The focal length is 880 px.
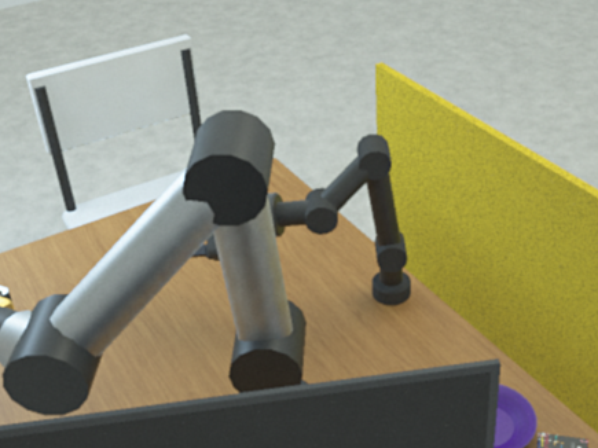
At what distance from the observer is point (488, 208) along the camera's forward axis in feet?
5.963

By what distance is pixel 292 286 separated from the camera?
1.605 metres

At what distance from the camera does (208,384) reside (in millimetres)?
1417

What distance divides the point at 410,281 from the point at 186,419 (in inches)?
31.54

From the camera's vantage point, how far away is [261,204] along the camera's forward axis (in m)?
1.047

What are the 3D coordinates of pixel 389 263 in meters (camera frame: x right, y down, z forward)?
(0.155, 0.067, 1.489)

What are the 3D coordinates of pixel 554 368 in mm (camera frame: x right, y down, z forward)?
(532, 302, 1805)

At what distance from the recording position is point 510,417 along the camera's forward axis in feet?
4.278

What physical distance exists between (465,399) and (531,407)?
1.688ft

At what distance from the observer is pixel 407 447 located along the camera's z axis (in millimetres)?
857

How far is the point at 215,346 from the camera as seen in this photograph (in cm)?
148.7

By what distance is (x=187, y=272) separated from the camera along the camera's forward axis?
166.2 cm

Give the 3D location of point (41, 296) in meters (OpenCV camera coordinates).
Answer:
(-0.470, 0.132, 1.636)

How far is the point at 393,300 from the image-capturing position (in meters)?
1.527
